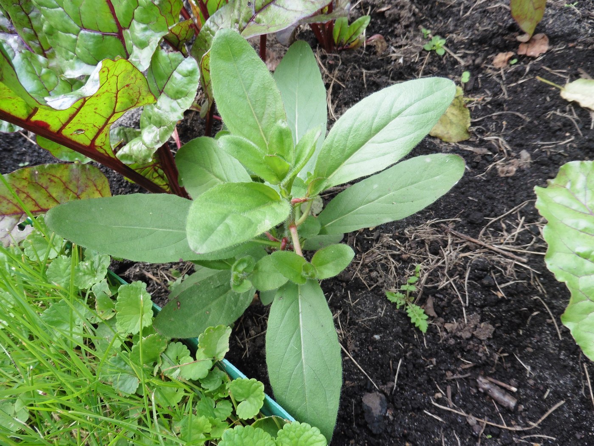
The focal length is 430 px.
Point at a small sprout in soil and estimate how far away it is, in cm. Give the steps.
Position in the image: (408, 301)
Edges: (406, 280), (423, 332)
Apparent size = sqrt((423 - 406)^2 + (332 - 280)^2) = 55 px
Actual size: about 3.8 cm
Depth = focal length * actual size / apparent size = 430 * 3.8 / 55 = 29.7 cm
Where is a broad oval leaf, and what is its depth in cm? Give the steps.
Position in the image: (304, 356)
Edges: (293, 285), (328, 439)
Apparent size = sqrt((328 - 293)^2 + (439 - 285)^2) = 158 px
Actual size: about 8.3 cm
Depth = focal length * actual size / apparent size = 430 * 8.3 / 158 = 22.6 cm
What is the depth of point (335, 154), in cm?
23.1
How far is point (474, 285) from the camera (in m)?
0.294
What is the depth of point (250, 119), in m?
0.227
